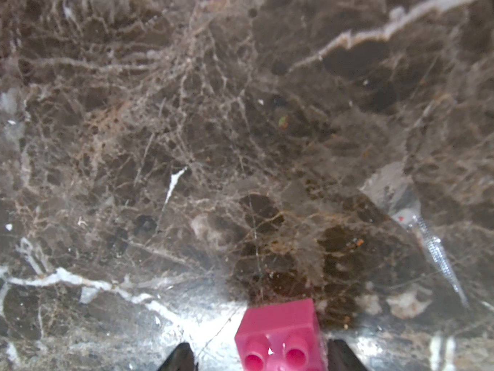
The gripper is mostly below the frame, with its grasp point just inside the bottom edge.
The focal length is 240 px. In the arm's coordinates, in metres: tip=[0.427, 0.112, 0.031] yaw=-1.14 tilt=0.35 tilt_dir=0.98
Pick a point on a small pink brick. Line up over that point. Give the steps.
Small pink brick: at (284, 355)
Where the gripper would land: (262, 355)
Gap right in the image: about 0.009 m
Gap up in the image: about 0.000 m
Image right, in the arm's axes = (cos(yaw), sin(yaw)) = (cos(-1.14), sin(-1.14)) = (0.418, -0.909)
Image up, in the arm's axes = (-sin(yaw), cos(yaw)) = (0.909, 0.418)
Move = gap right * image right + gap up * image up = 0.009 * (0.418, -0.909) + 0.000 * (0.909, 0.418) = (0.004, -0.008) m
Goal = tip + move = (0.427, 0.112) + (0.004, -0.008) = (0.431, 0.104) m
Distance to move = sqrt(0.004^2 + (-0.008)^2) = 0.009 m
Lined up before moving (within 0.02 m)? 0.009 < 0.02, so yes
